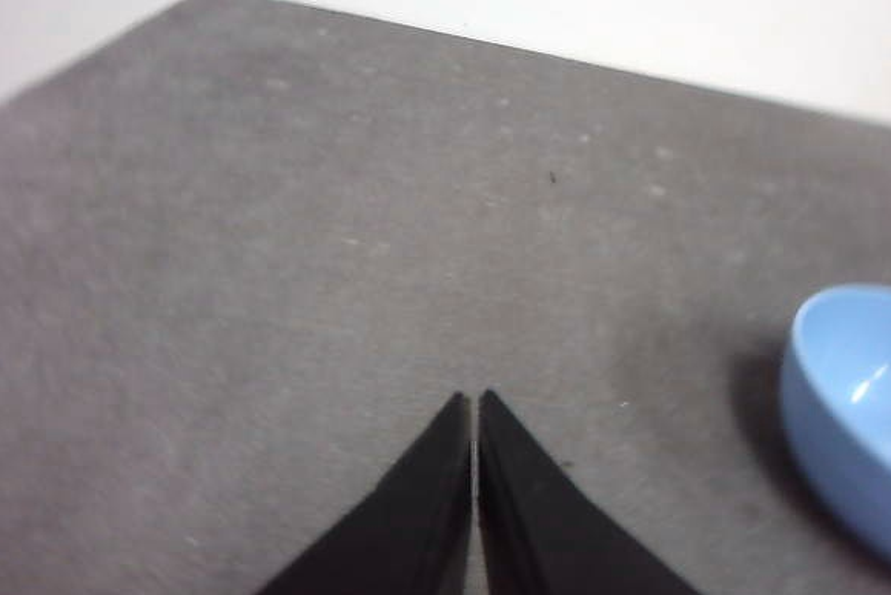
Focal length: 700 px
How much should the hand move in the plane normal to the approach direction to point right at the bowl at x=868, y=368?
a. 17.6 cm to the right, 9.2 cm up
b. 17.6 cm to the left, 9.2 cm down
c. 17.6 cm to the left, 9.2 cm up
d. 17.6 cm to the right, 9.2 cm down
d.
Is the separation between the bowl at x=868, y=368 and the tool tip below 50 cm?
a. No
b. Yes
b.
